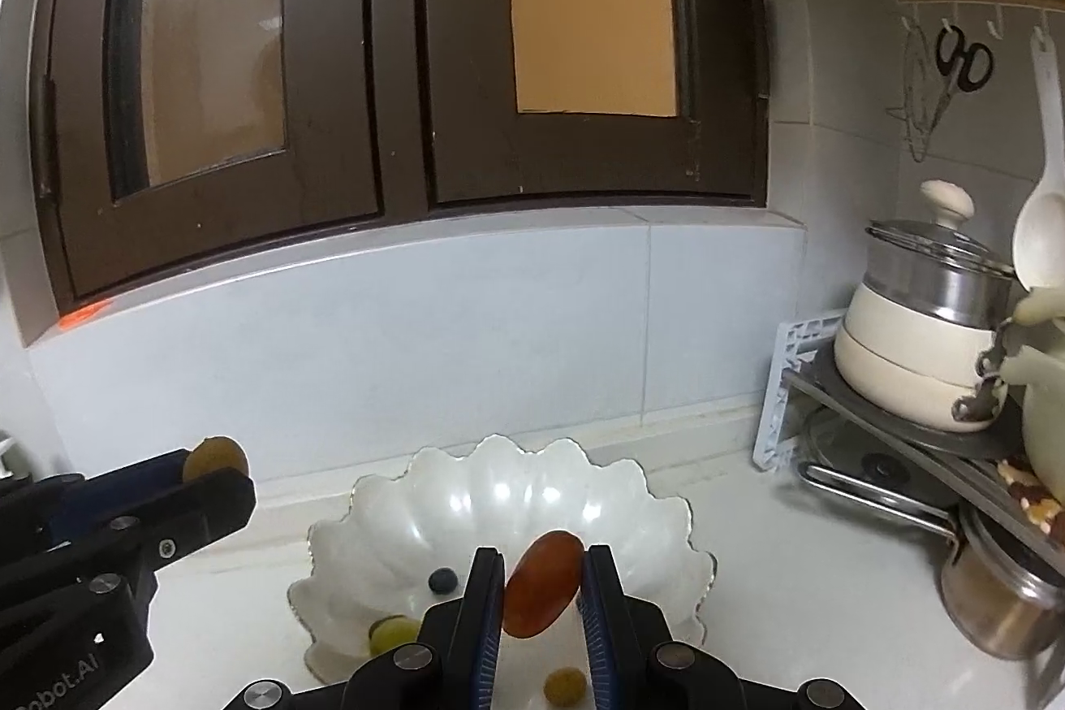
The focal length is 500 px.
With only the camera's flash as light, would the blueberry receive more flash light than the red oval tomato at <542, 582>? Answer: no
Suppose a lens blur is added that grows stronger with distance from the camera. Which of the red oval tomato at <542, 582> or the blueberry would be less blurred? Answer: the red oval tomato
